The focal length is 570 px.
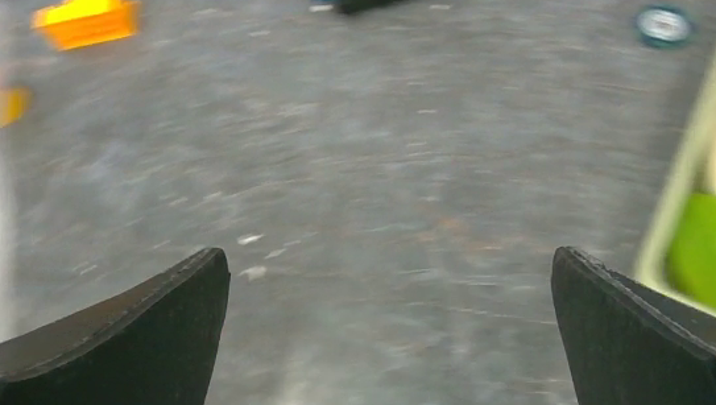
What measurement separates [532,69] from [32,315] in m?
0.393

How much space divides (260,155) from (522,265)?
0.664 feet

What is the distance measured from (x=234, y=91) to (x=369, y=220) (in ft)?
0.518

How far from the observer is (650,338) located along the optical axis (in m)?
0.090

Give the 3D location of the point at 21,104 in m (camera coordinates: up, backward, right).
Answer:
(0.081, -0.487, -0.277)

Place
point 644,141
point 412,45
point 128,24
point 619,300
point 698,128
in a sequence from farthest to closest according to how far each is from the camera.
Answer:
point 128,24
point 412,45
point 644,141
point 698,128
point 619,300

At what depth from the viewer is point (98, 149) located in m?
0.453

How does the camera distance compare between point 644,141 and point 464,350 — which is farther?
point 644,141

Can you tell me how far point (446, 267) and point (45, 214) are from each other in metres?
0.300

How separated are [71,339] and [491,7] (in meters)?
0.416

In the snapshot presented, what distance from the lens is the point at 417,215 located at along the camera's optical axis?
381 mm

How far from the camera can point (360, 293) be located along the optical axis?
368mm

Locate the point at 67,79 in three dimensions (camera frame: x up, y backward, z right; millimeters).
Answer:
(103, -489, -241)

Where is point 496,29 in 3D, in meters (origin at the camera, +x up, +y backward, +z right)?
(0.132, -0.428, 0.107)

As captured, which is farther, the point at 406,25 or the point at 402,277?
the point at 406,25

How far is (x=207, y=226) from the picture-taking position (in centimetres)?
40.8

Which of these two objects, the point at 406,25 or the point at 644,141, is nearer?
the point at 644,141

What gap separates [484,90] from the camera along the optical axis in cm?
40.8

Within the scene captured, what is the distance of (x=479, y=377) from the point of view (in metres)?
0.334

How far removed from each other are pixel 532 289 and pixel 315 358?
141mm

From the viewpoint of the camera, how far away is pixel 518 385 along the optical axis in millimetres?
328

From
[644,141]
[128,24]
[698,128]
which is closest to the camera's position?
[698,128]

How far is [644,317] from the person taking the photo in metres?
0.093
